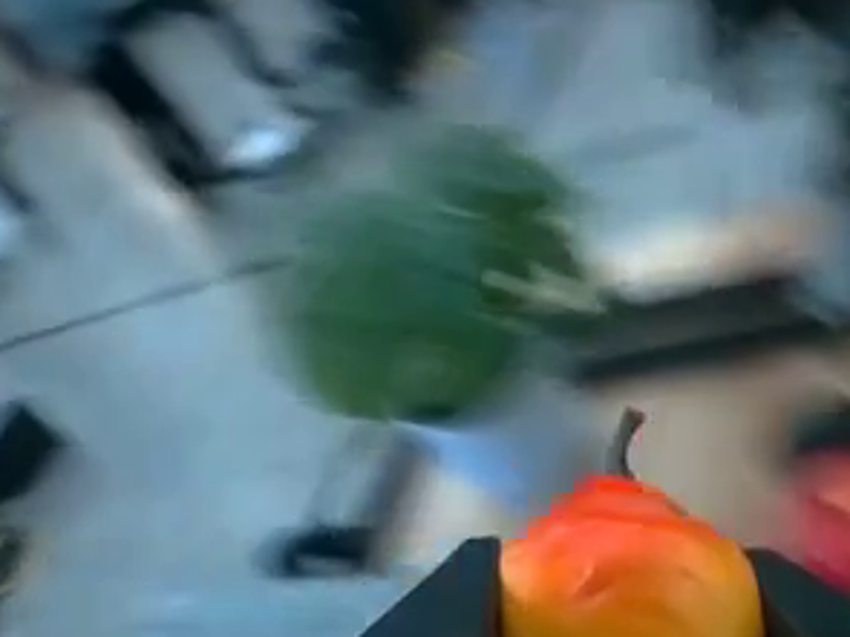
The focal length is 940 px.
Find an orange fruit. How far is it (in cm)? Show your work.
Pixel: (632, 624)
Edge pixels: (502, 607), (758, 593)
Span in the image = √((758 − 502)² + (607 − 593)²) = 256 px
True span ≈ 2.6 cm
Depth = focal length × true span / span in the image = 940 × 2.6 / 256 = 9.5 cm
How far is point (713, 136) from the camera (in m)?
2.584
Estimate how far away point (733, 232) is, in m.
0.662
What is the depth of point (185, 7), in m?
3.984
